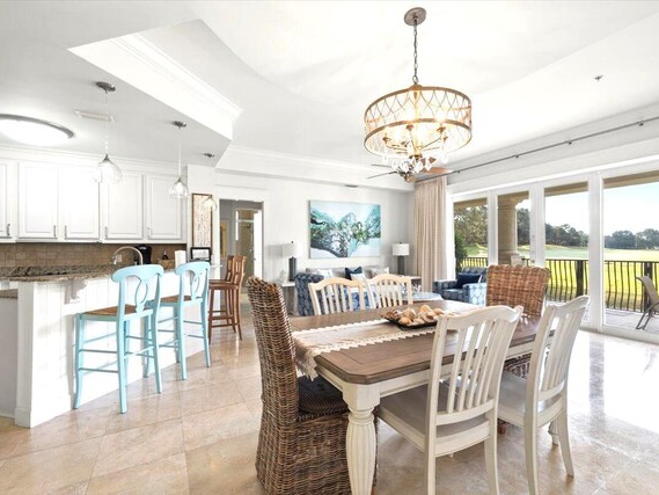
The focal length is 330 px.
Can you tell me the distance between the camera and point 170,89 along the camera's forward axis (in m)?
2.93

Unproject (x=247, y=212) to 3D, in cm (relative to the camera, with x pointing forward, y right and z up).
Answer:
(785, -195, 83)

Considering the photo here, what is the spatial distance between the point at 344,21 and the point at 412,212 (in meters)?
5.63

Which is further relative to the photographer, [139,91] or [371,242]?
[371,242]

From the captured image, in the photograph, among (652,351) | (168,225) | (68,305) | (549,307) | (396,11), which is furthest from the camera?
(168,225)

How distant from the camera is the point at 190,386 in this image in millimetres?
2821

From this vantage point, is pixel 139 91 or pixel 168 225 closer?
pixel 139 91

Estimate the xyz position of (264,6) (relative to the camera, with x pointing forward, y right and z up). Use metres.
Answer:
(2.02, -0.40, 1.48)

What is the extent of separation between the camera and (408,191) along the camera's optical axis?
24.2 feet

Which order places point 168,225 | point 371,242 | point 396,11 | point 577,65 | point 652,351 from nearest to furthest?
point 396,11 → point 577,65 → point 652,351 → point 168,225 → point 371,242

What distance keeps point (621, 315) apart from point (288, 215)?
536 centimetres

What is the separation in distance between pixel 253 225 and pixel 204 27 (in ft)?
18.2

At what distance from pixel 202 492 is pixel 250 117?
3.73m

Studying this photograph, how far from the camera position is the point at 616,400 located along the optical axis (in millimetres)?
2407

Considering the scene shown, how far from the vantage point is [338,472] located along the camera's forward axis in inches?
60.4

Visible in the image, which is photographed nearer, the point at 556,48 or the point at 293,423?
the point at 293,423

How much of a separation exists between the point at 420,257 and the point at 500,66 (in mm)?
4665

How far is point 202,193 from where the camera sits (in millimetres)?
5023

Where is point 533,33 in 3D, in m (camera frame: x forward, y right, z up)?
(2.21, 1.40, 1.47)

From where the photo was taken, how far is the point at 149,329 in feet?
9.86

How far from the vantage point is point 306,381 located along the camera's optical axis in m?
1.80

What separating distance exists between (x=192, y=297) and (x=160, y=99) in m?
1.79

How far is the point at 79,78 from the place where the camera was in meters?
2.46
